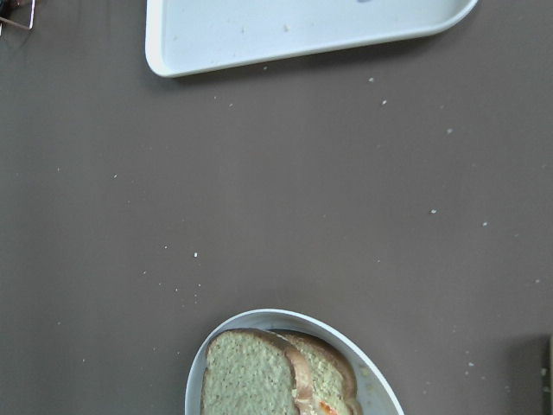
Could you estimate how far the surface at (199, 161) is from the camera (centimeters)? 38.5
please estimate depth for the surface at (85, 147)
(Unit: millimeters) 477
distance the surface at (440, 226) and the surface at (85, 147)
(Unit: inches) 16.0
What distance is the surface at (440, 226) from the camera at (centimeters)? 27.4
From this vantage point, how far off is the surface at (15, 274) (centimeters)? 55.8
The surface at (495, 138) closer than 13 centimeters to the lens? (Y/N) N
